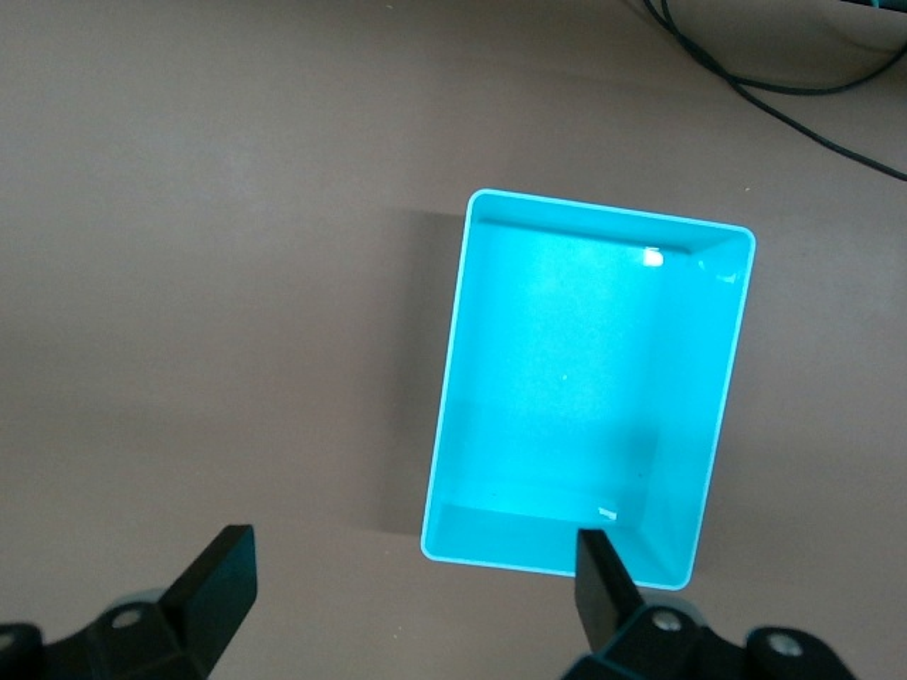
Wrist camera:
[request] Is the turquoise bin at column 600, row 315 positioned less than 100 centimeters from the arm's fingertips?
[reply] Yes.
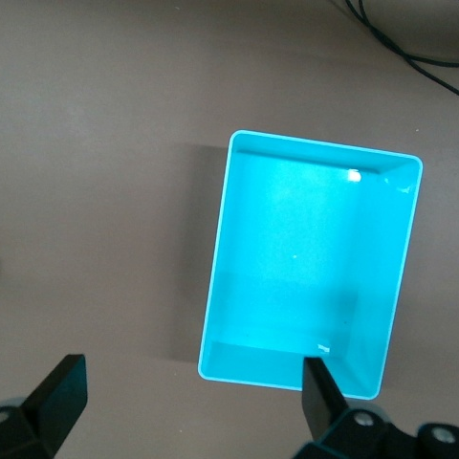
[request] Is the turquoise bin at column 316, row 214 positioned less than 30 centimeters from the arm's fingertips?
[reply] No.
